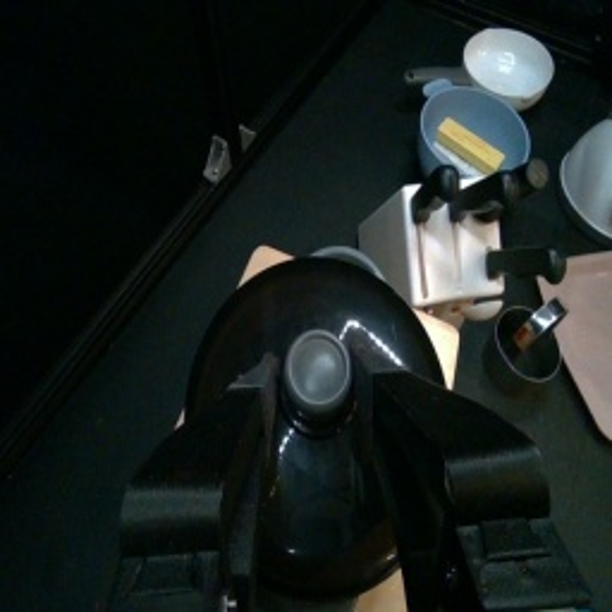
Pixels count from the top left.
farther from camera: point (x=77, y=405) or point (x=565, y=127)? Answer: Point (x=565, y=127).
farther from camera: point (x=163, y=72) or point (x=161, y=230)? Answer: Point (x=161, y=230).
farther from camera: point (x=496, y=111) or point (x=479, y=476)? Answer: Point (x=496, y=111).
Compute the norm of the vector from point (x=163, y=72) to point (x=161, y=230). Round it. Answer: Approx. 5 inches.
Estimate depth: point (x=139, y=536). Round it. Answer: Approx. 3 inches.
